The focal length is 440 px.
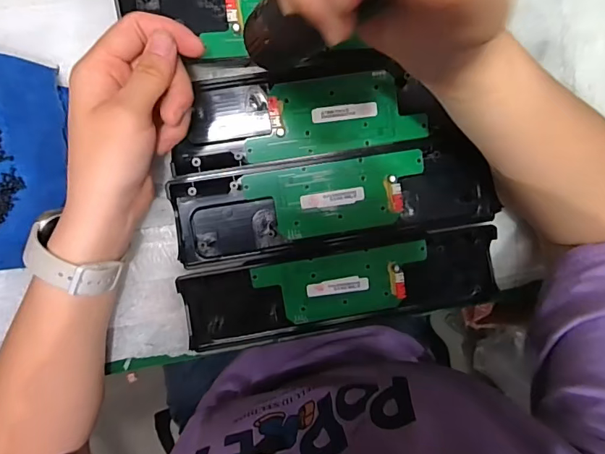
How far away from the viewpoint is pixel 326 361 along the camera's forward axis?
0.448m

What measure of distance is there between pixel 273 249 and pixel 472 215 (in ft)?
0.532

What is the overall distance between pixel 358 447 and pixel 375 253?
140mm

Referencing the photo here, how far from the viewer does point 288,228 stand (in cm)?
33.6

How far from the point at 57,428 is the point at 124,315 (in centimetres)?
8.8

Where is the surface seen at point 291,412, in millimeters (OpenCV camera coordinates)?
(-8, 137, 322)

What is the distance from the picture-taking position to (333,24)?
15.1cm

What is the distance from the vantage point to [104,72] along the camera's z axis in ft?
0.790

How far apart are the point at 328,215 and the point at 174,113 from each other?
0.445 feet

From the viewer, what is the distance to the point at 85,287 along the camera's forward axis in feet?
0.877

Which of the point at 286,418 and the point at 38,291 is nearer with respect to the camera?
the point at 38,291

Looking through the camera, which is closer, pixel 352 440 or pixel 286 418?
pixel 352 440

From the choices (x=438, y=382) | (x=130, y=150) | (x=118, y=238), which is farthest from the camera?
(x=438, y=382)

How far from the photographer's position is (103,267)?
271mm

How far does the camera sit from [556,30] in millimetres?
341

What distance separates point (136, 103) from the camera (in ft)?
0.784

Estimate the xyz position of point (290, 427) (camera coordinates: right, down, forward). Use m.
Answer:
(-0.008, 0.141, 0.308)

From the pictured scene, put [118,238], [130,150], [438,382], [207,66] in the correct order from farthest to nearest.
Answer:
[207,66] > [438,382] > [118,238] > [130,150]

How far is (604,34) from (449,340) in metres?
1.031

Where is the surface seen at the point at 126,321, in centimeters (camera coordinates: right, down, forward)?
(-13.9, 7.5, 34.6)

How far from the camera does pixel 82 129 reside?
23.9cm

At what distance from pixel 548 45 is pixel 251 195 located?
26.2 centimetres
